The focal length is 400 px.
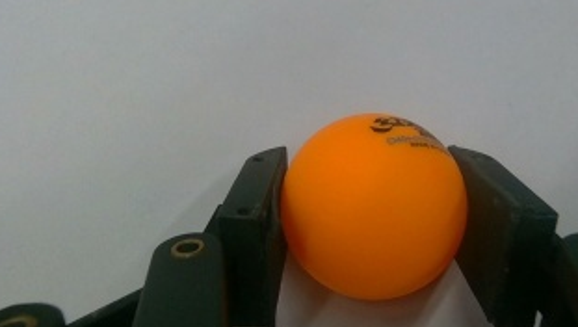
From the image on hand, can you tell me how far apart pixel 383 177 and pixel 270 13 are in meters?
0.10

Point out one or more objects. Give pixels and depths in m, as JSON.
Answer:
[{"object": "glossy orange plastic ball", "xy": [372, 207], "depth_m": 0.071}]

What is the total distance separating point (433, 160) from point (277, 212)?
3.3cm

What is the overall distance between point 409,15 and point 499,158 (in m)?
0.07

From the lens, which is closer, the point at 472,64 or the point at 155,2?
the point at 472,64

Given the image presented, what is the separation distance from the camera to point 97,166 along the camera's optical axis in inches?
4.85

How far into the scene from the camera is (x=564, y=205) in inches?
4.06

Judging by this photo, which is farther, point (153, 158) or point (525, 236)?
point (153, 158)

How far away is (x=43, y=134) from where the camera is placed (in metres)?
0.13

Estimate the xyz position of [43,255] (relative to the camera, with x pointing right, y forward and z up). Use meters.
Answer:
(-0.064, 0.110, -0.024)

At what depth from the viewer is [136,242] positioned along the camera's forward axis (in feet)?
0.36

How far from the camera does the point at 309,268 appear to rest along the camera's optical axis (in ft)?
0.27

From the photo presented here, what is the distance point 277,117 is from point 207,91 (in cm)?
2.6

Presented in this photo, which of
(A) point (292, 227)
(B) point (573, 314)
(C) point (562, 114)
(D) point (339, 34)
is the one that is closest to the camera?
(B) point (573, 314)

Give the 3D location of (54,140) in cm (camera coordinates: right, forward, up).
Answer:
(-7.1, 13.0, 0.7)

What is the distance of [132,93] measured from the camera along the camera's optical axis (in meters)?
0.14

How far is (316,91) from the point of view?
0.429ft

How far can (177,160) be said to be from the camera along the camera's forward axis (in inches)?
4.79
